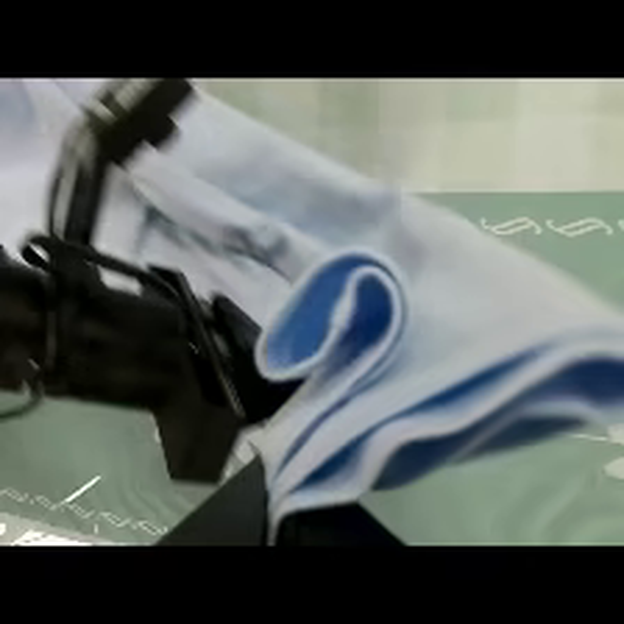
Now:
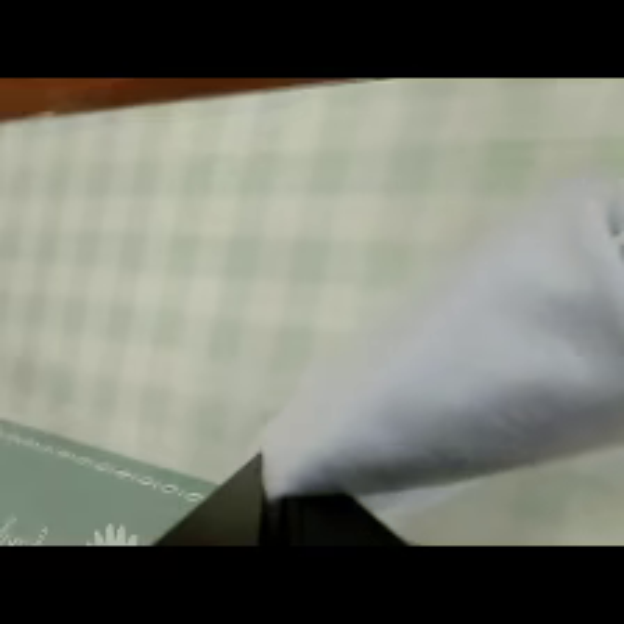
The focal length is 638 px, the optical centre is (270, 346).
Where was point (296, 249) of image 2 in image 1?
out of view
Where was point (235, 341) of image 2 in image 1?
out of view
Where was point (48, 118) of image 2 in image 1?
out of view
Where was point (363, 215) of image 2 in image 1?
out of view
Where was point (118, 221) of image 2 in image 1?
out of view
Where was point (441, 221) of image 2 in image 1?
out of view
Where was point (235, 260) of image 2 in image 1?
out of view
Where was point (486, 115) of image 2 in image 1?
out of view
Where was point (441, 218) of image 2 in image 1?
out of view
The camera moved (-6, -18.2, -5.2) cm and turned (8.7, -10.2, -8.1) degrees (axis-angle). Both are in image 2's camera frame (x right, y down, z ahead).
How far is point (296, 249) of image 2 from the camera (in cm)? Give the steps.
Match in image 1: out of view, so can't triangulate
Depth by eye: about 57.7 cm
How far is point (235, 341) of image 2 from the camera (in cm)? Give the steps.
Match in image 1: out of view, so can't triangulate
Depth by eye: about 61.4 cm
